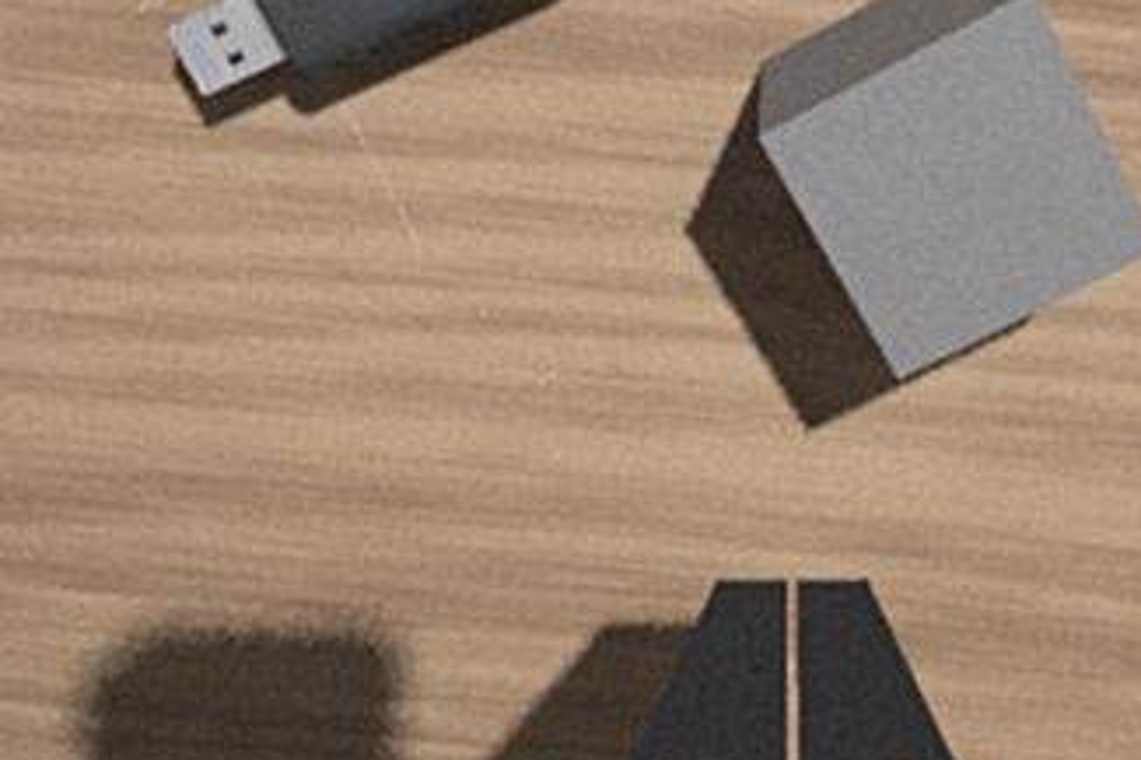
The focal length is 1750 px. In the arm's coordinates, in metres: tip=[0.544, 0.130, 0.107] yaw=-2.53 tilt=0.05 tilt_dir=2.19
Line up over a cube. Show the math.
Cube: pixel (950, 159)
Spot straight below the gripper: (791, 381)
Gap right in the picture: about 0.016 m
Gap up in the picture: about 0.039 m
Picture right, in the arm's axes = (cos(yaw), sin(yaw)) = (cos(-2.53), sin(-2.53)) = (-0.819, -0.574)
Picture up, in the arm's axes = (-sin(yaw), cos(yaw)) = (0.574, -0.819)
Move = gap right * picture right + gap up * picture up = 0.016 * (-0.819, -0.574) + 0.039 * (0.574, -0.819) = (0.009, -0.041) m
Goal = tip + move = (0.544, 0.130) + (0.009, -0.041) = (0.553, 0.089) m
Distance to move = sqrt(0.009^2 + (-0.041)^2) = 0.042 m
Lined up before moving (within 0.02 m)? 0.042 >= 0.02, so no
